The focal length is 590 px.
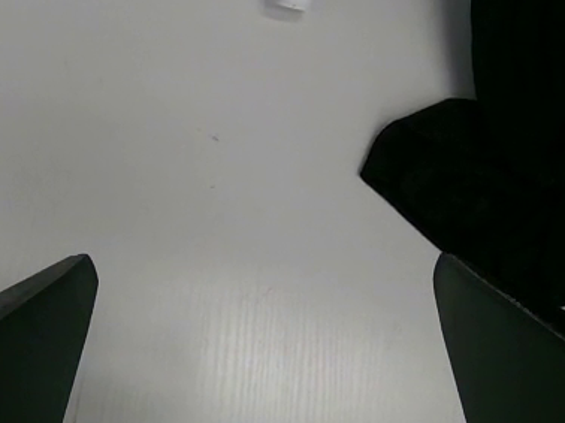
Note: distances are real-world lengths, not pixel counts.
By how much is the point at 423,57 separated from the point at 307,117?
4.43 inches

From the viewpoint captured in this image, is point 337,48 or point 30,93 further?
point 337,48

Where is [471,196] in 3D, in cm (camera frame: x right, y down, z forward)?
(13.5, -1.1, 42.0)

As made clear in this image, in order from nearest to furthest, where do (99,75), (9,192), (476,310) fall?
1. (476,310)
2. (9,192)
3. (99,75)

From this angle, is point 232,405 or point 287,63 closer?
point 232,405

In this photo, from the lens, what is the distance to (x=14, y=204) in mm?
349

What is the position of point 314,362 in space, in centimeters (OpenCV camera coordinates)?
(2.0, 9.6, 37.9)

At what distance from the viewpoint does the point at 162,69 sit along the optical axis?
39.3 centimetres

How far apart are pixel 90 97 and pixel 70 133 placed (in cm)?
2.8

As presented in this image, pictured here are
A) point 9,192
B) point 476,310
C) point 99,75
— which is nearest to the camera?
point 476,310

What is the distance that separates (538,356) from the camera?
9.5 centimetres

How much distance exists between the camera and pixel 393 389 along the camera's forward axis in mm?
389

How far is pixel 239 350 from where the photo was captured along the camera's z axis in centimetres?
36.7

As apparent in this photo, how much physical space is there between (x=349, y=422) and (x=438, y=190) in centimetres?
16.8

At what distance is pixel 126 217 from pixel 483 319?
0.931ft

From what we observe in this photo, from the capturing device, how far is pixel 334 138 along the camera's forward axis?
16.41 inches

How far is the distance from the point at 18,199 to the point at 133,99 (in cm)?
9.7

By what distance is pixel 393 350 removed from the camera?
39.5 centimetres

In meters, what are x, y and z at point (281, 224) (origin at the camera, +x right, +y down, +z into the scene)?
(-0.001, 0.009, 0.392)

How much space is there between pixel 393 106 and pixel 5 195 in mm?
273

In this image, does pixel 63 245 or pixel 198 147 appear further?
pixel 198 147

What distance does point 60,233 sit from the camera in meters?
0.353

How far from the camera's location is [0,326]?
0.320 ft
